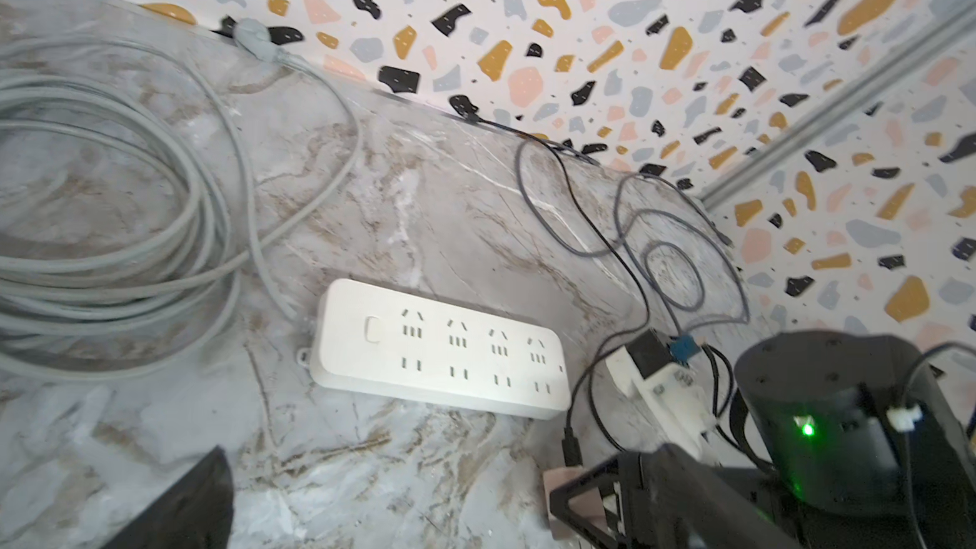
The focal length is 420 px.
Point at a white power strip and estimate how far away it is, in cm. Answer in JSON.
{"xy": [399, 345], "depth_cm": 33.0}
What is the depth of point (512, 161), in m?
0.59
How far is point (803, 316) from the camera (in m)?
0.70
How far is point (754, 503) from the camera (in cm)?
21.9
